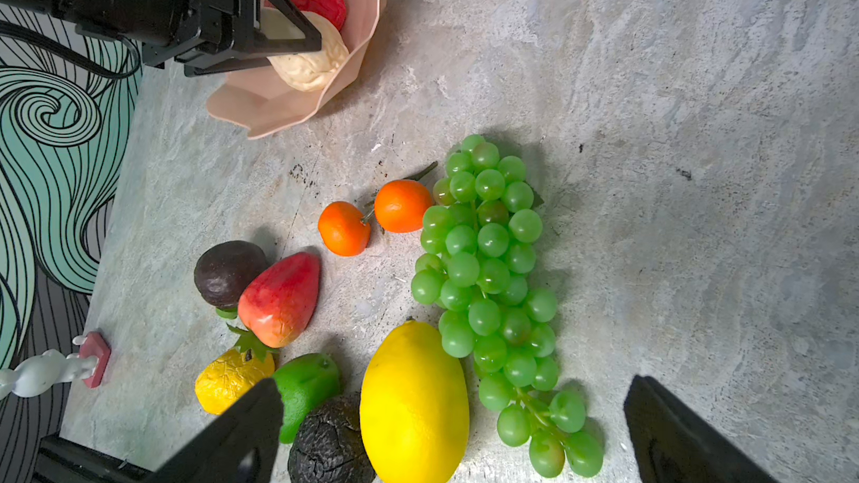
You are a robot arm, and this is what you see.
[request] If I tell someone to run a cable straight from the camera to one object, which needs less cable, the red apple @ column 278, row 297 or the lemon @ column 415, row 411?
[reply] the lemon
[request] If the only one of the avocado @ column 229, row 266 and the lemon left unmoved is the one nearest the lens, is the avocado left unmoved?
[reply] no
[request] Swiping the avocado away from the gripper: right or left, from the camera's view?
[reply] left
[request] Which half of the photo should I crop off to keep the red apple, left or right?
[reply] right
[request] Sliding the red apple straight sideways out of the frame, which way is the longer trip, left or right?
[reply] right
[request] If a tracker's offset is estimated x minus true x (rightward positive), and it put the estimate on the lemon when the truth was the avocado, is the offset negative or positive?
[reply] positive
